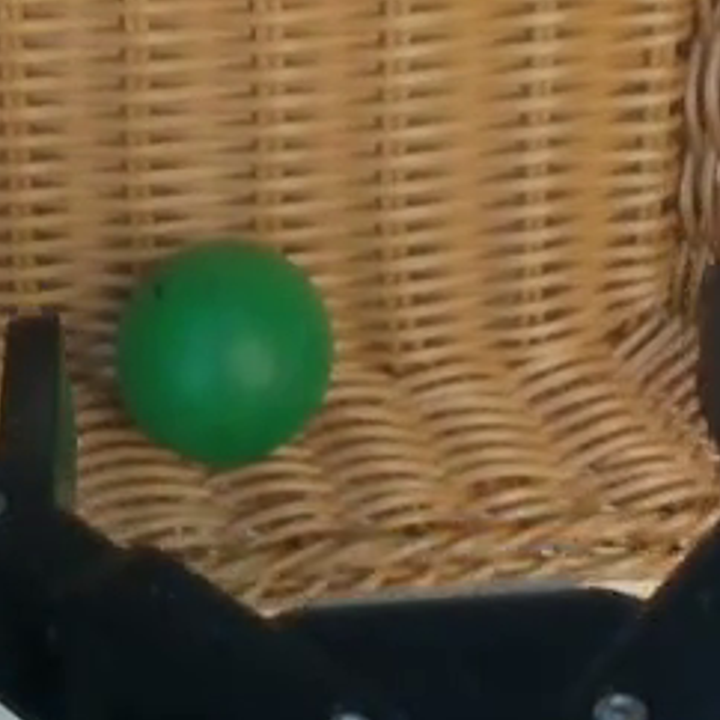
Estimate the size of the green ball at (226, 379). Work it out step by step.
Physical size ≈ 4.5 cm
Edge pixels: (226, 242), (226, 465)
Size in the image = 465 − 242 = 223 px
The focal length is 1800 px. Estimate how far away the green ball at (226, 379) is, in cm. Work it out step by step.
Depth = focal length × physical size ÷ size in the image = 1800 × 4.5 ÷ 223 = 36.3 cm
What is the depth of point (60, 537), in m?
0.174
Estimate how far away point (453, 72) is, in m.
0.370
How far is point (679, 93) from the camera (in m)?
0.379
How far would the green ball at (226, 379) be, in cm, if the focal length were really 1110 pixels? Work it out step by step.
Depth = focal length × physical size ÷ size in the image = 1110 × 4.5 ÷ 223 = 22.4 cm
